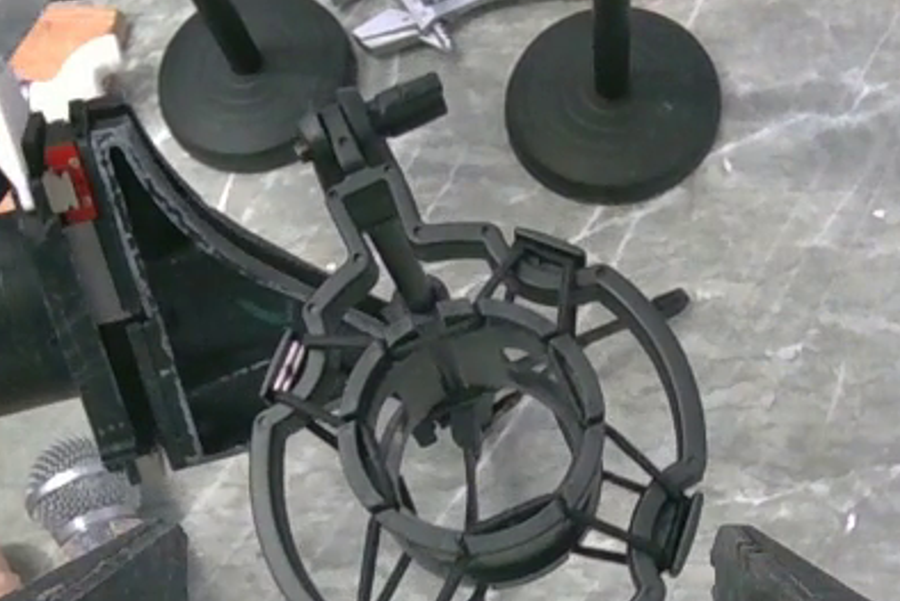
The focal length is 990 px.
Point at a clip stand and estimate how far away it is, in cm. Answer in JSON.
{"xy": [615, 78], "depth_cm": 48.1}
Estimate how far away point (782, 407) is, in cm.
46.2
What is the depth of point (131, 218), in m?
0.27
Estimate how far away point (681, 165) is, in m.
0.49
